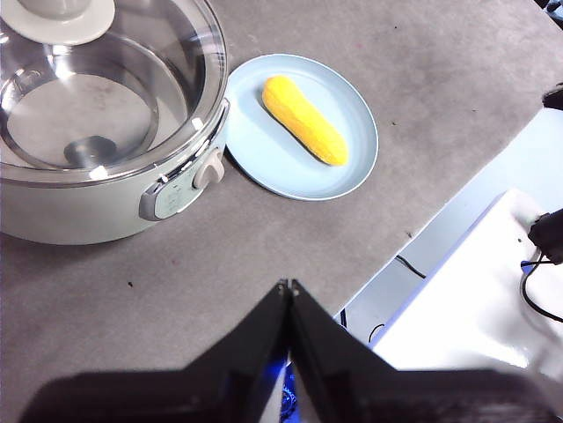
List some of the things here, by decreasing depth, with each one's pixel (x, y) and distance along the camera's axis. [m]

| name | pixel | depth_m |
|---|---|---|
| light blue plate | [269, 154] | 0.465 |
| yellow corn cob | [281, 97] | 0.464 |
| silver pot | [112, 136] | 0.383 |

